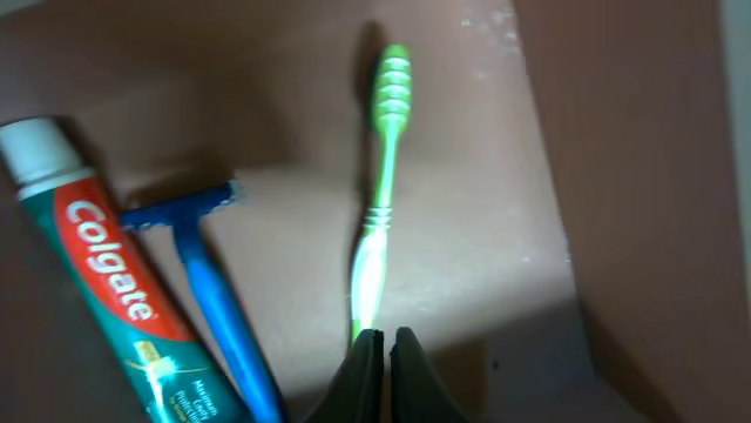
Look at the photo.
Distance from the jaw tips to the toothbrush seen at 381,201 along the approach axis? 5.8cm
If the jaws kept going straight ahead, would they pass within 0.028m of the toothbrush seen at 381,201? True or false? true
